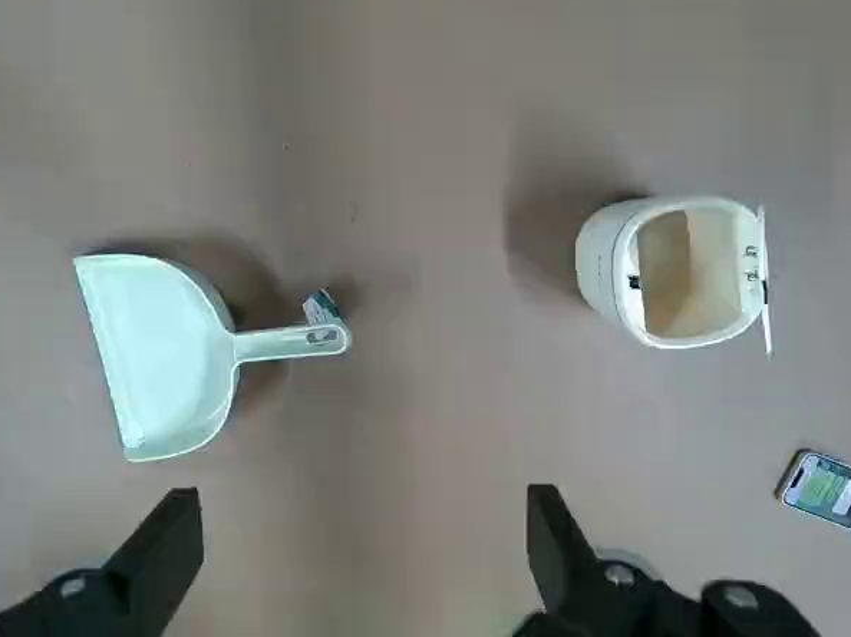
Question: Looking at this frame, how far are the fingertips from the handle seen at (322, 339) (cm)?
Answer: 38.8

